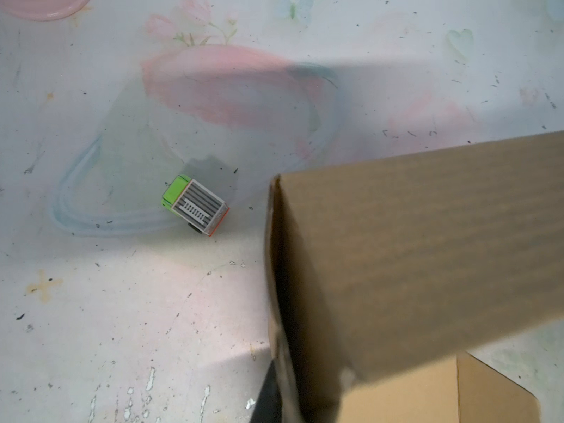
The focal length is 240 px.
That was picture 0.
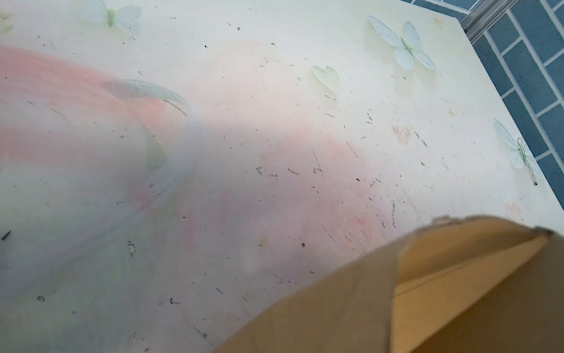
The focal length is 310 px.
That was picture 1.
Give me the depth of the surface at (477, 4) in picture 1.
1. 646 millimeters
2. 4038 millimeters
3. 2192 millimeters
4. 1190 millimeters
1. 646 millimeters
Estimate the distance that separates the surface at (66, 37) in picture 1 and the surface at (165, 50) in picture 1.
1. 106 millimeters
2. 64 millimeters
2. 64 millimeters
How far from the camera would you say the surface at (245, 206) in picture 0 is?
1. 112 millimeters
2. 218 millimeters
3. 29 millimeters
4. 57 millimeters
2. 218 millimeters
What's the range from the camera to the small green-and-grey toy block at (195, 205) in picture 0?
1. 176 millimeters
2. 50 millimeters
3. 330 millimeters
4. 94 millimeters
1. 176 millimeters
